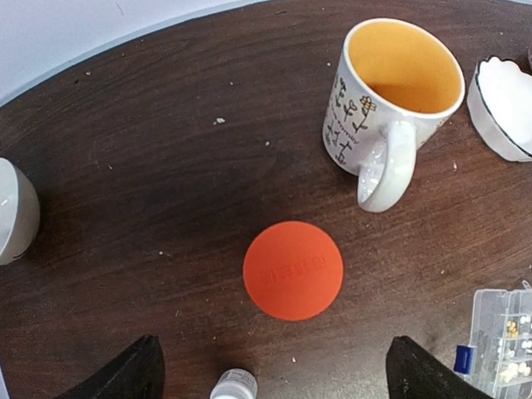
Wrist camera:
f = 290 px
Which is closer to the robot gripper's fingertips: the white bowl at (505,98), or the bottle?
The bottle
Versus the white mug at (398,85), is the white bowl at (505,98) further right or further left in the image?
Right
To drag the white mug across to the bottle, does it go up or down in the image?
Down
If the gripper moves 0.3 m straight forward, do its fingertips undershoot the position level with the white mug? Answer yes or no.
No
